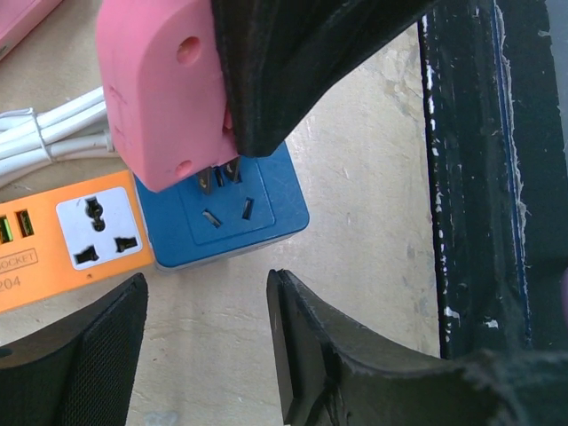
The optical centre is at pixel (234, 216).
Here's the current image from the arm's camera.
In millimeters, what are the coordinates of the orange power strip in a camera-aligned frame (x forward, y left, z up) whose origin is the gripper's fingertip point? Answer: (26, 98, 6)
